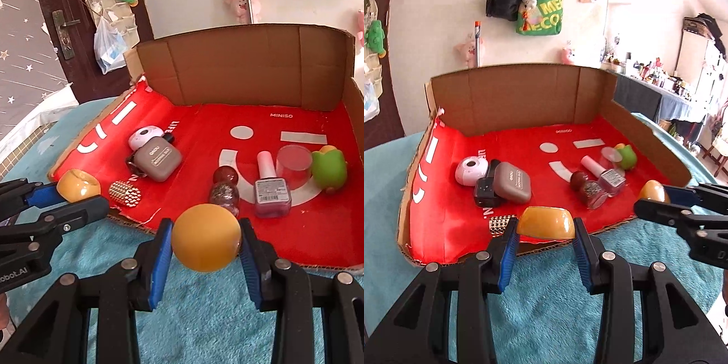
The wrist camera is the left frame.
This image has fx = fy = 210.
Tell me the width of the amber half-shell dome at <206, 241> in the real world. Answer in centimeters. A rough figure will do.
4 cm.
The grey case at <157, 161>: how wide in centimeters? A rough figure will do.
5 cm.
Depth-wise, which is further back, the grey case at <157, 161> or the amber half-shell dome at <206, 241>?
The grey case.
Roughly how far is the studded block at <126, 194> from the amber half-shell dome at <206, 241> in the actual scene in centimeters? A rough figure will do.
15 cm.
